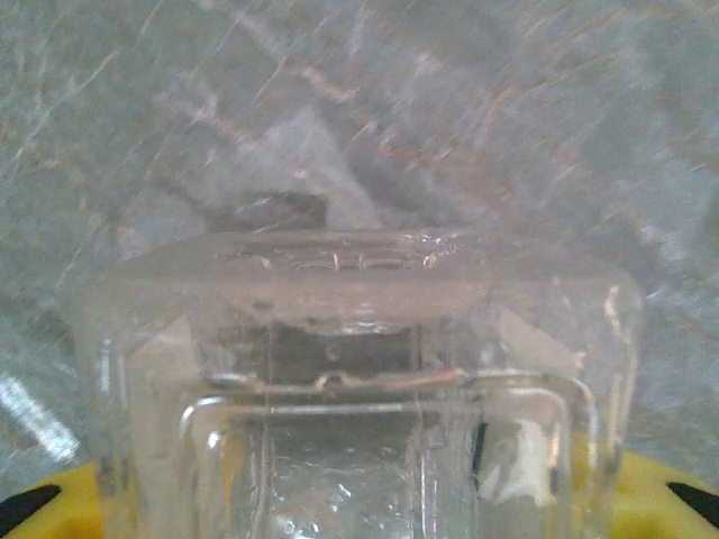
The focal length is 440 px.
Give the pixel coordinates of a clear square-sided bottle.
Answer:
(360, 338)

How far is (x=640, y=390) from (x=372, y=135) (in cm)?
10.9

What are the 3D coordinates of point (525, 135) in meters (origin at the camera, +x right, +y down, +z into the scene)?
(0.046, -0.036, 0.117)

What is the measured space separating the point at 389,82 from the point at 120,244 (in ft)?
0.246

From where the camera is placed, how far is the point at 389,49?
109 millimetres

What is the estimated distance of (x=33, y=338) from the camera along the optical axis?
99 mm

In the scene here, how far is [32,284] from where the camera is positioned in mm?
98

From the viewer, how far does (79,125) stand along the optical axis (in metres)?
0.098

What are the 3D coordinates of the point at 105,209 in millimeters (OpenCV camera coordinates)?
(-57, -14, 100)

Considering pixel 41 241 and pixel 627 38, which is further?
pixel 627 38

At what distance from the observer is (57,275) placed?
0.099 m

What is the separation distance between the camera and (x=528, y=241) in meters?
0.120

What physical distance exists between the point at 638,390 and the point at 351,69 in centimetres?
12.3

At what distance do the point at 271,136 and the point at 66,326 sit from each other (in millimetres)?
65

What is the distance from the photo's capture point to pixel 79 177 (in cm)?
9.8

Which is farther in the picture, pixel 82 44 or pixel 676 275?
pixel 676 275

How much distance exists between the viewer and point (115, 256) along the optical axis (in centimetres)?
10.1
